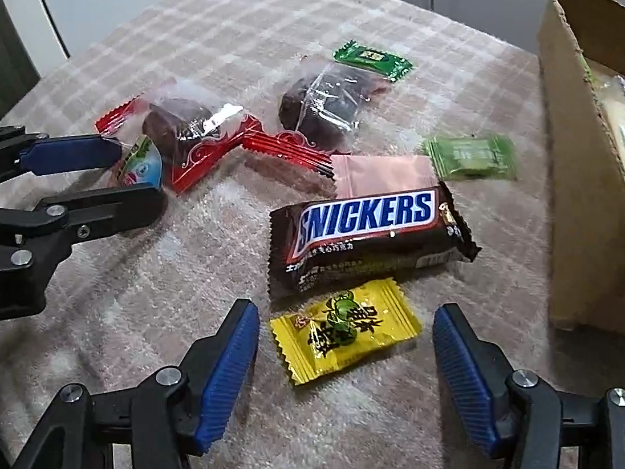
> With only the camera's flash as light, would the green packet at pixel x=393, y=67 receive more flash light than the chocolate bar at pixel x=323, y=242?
No.
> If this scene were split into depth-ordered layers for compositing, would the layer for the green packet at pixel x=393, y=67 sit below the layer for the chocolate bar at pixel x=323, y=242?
Yes.
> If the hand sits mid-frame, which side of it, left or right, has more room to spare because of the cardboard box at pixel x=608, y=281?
Left.
